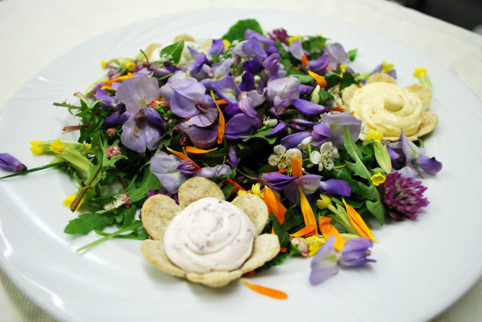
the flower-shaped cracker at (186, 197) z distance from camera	20.7 cm
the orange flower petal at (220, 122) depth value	22.1 cm
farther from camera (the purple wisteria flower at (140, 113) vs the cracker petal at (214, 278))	The purple wisteria flower
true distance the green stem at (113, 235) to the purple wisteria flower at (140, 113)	6.4 cm
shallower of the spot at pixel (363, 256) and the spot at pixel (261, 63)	The spot at pixel (363, 256)
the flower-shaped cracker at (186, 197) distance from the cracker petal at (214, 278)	4.9 cm
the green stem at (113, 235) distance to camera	19.9 cm
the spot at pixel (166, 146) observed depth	22.8 cm
